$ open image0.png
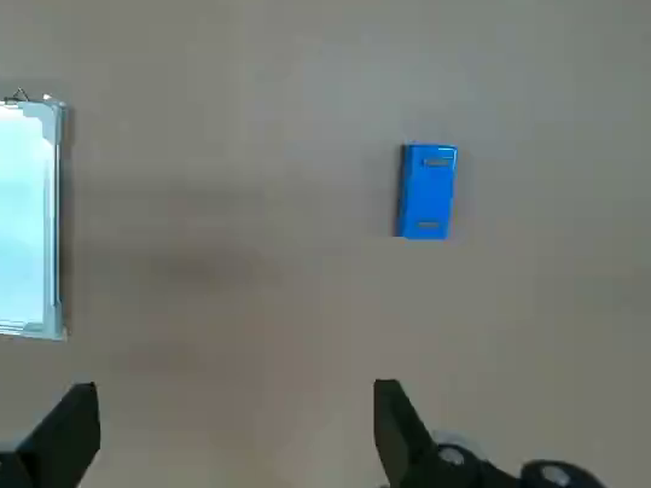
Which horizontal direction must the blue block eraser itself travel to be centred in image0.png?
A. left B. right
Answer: A
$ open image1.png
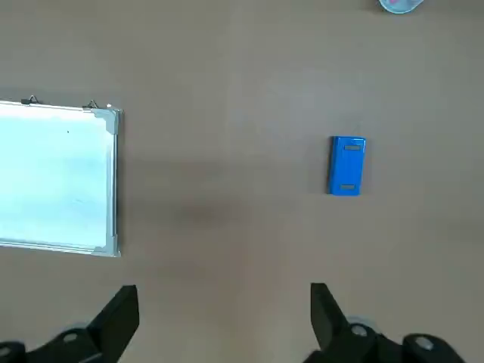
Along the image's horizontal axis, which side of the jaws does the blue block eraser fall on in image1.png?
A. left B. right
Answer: B
